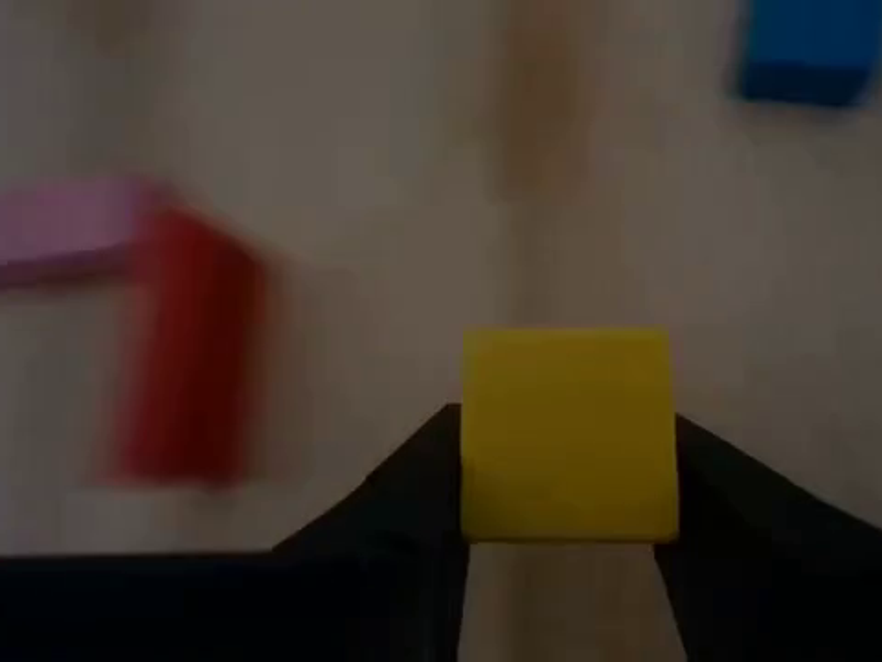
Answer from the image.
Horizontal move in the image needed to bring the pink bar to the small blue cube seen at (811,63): right.
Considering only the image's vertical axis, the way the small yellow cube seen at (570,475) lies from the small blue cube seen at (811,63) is down.
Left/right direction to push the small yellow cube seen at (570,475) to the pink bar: left.
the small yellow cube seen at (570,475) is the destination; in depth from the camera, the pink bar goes closer
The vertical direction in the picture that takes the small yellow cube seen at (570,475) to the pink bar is up.
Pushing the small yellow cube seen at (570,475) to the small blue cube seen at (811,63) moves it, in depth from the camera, farther
